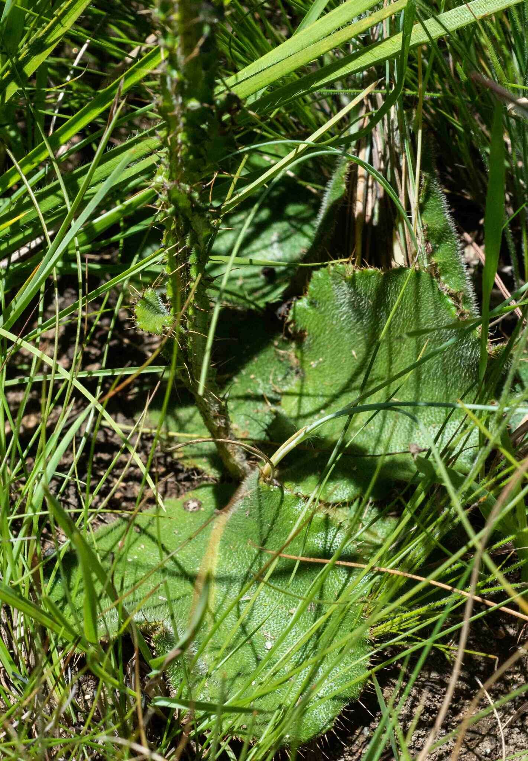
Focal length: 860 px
Input: Need depth of the sunlit grass blade located at <492, 224> from the camera. Report lengths in cm. Digits only.
Output: 31.2
